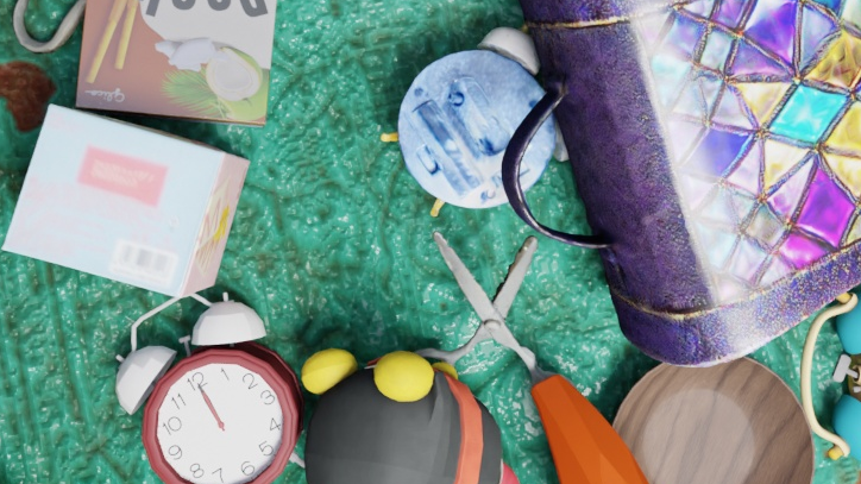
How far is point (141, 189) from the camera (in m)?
0.546
